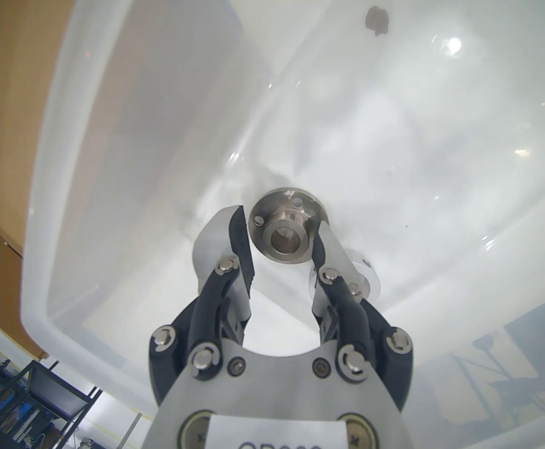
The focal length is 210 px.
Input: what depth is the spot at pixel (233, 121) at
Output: The estimated depth of the spot at pixel (233, 121) from the camera is 12.5 cm.
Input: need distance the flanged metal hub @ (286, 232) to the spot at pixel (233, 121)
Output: As the crow flies, the flanged metal hub @ (286, 232) to the spot at pixel (233, 121) is 7.7 cm.
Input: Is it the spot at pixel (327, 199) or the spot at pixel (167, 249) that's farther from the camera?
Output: When the spot at pixel (327, 199) and the spot at pixel (167, 249) are compared by camera distance, the farther is the spot at pixel (167, 249).
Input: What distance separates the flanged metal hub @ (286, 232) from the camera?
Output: The z-distance from the camera to the flanged metal hub @ (286, 232) is 13.2 cm.
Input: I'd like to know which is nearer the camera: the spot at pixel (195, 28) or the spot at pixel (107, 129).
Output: From the camera's viewpoint, the closer of the spot at pixel (195, 28) and the spot at pixel (107, 129) is the spot at pixel (195, 28).
